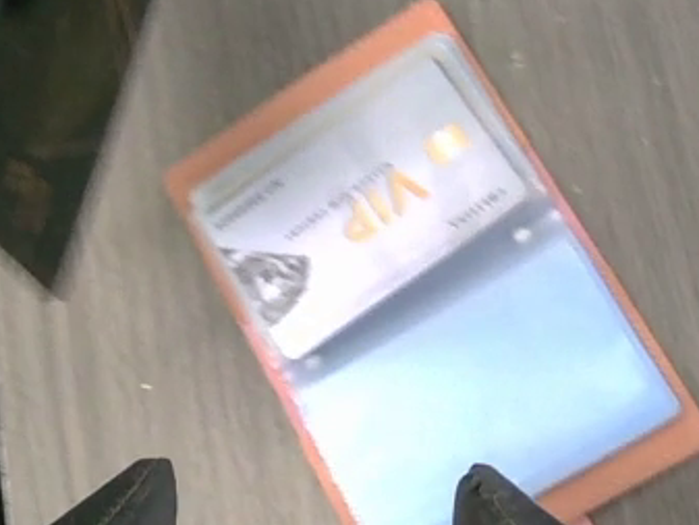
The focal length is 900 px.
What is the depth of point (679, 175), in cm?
25.9
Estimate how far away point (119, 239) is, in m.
0.305
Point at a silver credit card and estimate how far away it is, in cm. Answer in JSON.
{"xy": [376, 185], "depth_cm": 26.8}
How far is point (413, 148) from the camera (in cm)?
26.6
